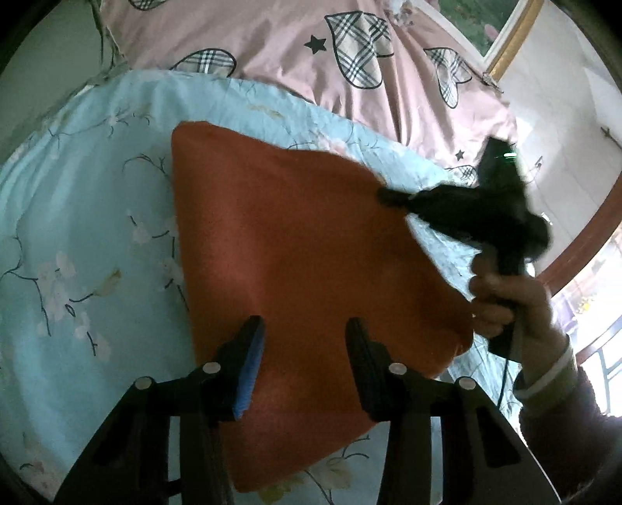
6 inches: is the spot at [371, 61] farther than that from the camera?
yep

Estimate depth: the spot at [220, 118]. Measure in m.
approximately 0.304 metres

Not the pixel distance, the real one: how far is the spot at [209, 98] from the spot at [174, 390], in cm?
approximately 42.5 centimetres

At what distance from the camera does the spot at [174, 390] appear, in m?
approximately 0.065 metres

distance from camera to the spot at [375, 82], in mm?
approximately 424 millimetres

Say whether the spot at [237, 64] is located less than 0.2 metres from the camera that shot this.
nope

